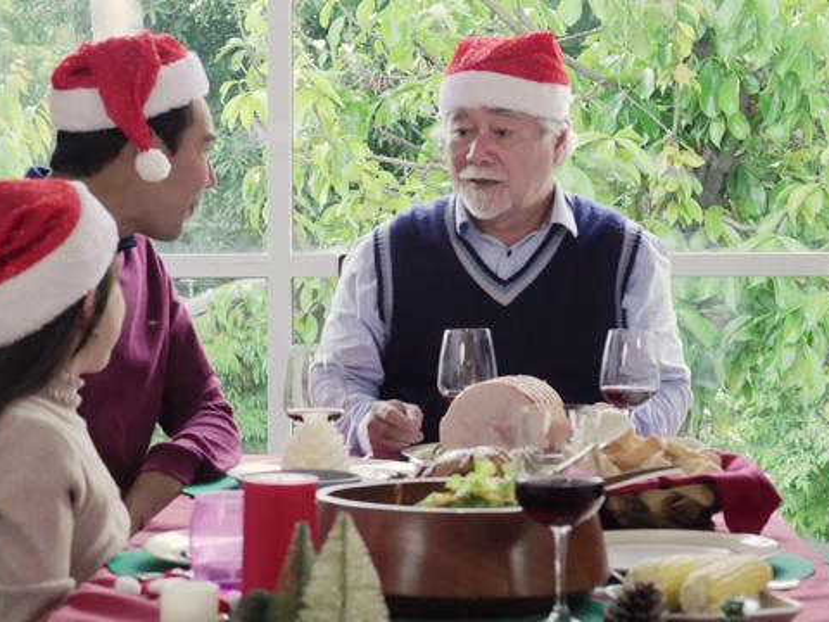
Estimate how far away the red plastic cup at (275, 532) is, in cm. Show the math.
Endpoints: (276, 472), (274, 591)
Actual span: about 12.2 cm
Apparent span = sqrt((276 - 274)^2 + (591 - 472)^2) = 119 px
Focal length: about 1530 px
Depth = focal length * actual span / apparent span = 1530 * 12.2 / 119 = 156.9 cm
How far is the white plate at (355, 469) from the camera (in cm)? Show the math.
Endpoints: (237, 466), (415, 470)
Actual span: about 29.5 cm
Apparent span = sqrt((415 - 237)^2 + (470 - 466)^2) = 178 px
Depth = focal length * actual span / apparent span = 1530 * 29.5 / 178 = 253.6 cm
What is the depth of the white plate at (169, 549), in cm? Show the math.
Endpoints: (142, 547), (189, 547)
Actual span: about 6.0 cm
Apparent span = 189 - 142 = 47 px
Depth = focal length * actual span / apparent span = 1530 * 6.0 / 47 = 195.3 cm
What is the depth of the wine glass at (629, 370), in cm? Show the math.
Endpoints: (627, 328), (628, 412)
Actual span: about 13.5 cm
Apparent span = sqrt((628 - 627)^2 + (412 - 328)^2) = 84 px
Depth = focal length * actual span / apparent span = 1530 * 13.5 / 84 = 245.9 cm
